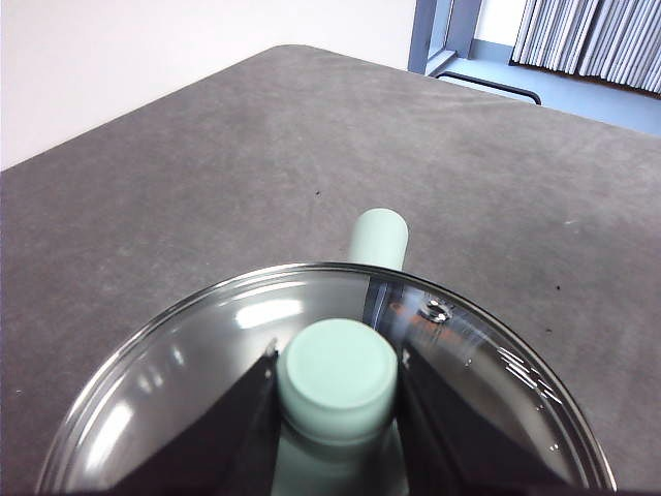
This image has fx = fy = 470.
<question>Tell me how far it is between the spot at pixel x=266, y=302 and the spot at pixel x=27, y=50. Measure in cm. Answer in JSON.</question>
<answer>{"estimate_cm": 45.4}</answer>
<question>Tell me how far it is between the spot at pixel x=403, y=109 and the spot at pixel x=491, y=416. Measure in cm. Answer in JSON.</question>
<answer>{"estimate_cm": 56.5}</answer>
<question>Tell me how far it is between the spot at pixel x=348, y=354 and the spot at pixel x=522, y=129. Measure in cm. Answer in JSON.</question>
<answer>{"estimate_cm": 60.8}</answer>
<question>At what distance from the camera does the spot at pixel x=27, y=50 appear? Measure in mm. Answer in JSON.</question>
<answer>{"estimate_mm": 466}</answer>
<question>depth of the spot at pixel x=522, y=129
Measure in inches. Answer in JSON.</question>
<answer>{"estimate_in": 25.0}</answer>
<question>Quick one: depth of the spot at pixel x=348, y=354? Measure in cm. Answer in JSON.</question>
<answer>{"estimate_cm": 10.9}</answer>
